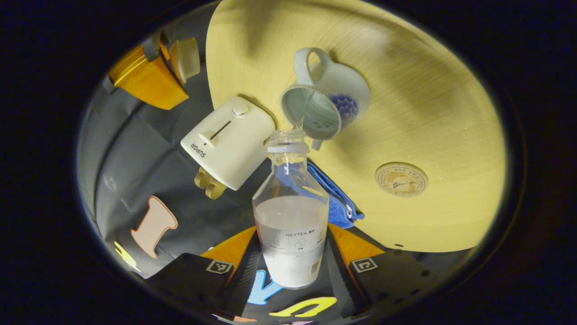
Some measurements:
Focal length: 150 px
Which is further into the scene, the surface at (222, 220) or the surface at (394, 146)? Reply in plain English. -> The surface at (222, 220) lies farther out.
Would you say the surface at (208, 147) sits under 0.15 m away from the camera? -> Nope.
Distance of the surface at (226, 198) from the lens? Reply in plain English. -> It's 0.422 m away.
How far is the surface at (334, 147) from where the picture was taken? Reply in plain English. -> Its depth is about 0.267 m.
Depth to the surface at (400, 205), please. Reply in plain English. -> About 0.268 m.
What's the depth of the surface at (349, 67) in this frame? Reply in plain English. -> Roughly 0.118 m from the viewpoint.
